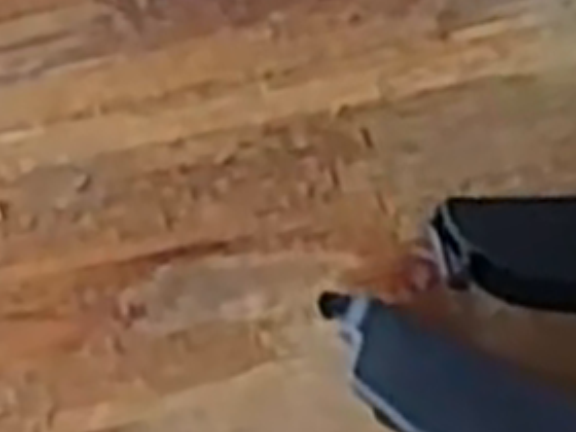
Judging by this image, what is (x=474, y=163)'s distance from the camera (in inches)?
12.53

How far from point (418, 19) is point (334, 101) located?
0.025 metres

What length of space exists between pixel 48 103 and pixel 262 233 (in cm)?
5.1

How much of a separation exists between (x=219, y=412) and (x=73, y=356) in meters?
0.029

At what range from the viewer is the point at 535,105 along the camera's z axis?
1.057 ft

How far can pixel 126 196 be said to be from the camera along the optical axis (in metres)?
0.319

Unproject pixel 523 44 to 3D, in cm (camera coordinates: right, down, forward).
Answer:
(4.7, -3.4, 32.6)

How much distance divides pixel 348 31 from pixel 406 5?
1.3 cm

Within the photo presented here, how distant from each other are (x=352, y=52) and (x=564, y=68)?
0.042 metres

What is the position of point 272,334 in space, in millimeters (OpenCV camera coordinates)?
(-3, 22, 309)

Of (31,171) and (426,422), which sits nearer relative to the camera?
(426,422)

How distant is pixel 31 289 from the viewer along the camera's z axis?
0.314m

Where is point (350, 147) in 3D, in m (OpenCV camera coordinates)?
(0.012, -0.013, 0.320)

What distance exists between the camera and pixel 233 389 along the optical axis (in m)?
0.306

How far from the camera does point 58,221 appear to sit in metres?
0.318

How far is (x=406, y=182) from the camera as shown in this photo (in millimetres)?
318

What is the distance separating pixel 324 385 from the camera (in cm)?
30.6

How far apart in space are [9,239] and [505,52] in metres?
0.103

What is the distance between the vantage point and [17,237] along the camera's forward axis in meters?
0.318
